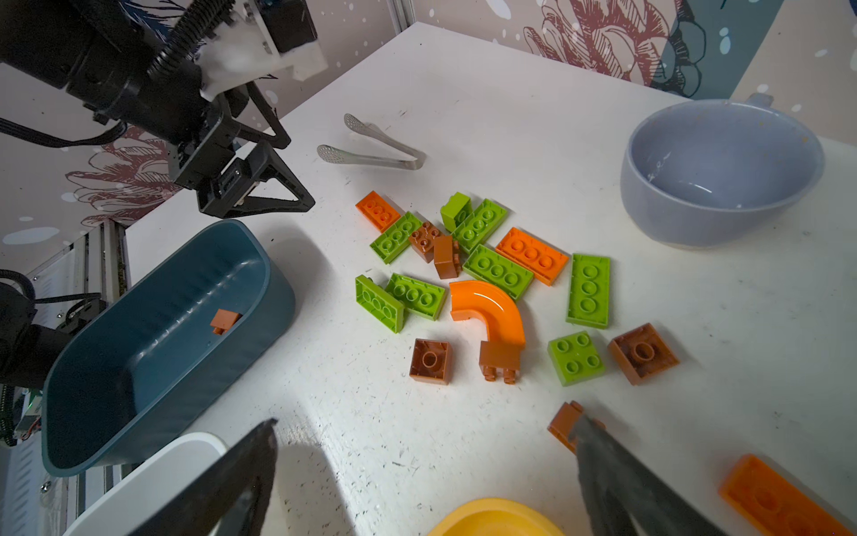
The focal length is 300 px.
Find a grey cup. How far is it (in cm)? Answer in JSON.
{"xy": [721, 162], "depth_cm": 27.0}
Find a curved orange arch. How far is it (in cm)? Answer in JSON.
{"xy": [480, 300], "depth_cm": 29.2}
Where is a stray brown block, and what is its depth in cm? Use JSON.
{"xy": [644, 356], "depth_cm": 23.4}
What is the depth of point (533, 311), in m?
0.28
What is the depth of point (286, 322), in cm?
33.9
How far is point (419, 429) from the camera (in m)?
0.26
